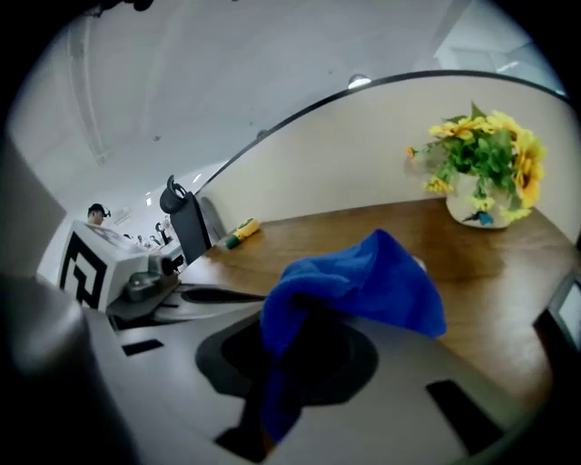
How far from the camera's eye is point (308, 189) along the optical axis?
372 millimetres

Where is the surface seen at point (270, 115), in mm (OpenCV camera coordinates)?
(-710, -4127, 3869)

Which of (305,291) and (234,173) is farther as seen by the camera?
(234,173)

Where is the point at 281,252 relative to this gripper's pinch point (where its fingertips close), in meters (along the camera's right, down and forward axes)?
(-0.014, -0.015, 0.188)

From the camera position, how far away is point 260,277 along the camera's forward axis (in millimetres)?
247

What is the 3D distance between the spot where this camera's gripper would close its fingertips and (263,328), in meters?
0.033

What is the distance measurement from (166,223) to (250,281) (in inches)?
83.91

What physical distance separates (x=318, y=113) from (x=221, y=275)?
1.478 ft

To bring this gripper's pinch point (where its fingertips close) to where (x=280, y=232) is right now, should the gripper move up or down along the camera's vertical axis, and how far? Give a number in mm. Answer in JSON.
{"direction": "up", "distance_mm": 60}

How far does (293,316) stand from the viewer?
8.4cm

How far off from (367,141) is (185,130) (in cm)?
447.6

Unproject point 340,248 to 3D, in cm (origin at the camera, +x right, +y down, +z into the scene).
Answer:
(8.5, 2.4, 22.8)

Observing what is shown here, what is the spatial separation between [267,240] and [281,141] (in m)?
0.277

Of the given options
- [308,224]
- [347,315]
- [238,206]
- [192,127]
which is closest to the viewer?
[347,315]

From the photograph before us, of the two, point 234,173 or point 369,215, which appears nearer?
point 369,215

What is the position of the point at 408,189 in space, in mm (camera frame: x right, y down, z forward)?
(259, -100, 243)

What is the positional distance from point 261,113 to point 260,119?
208mm

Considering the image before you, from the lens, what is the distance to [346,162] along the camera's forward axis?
0.932ft

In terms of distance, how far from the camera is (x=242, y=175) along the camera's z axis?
46.5cm

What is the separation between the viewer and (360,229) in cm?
24.8

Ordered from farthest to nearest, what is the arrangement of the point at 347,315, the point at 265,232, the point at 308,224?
the point at 265,232, the point at 308,224, the point at 347,315

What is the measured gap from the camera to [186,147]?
2768 mm

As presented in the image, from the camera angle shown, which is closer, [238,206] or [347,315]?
[347,315]

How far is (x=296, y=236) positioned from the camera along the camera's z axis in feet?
1.081

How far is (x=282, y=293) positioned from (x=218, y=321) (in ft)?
0.138

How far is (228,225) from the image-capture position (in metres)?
0.704

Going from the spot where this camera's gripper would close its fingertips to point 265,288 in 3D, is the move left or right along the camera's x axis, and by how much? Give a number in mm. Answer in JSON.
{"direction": "left", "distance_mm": 36}
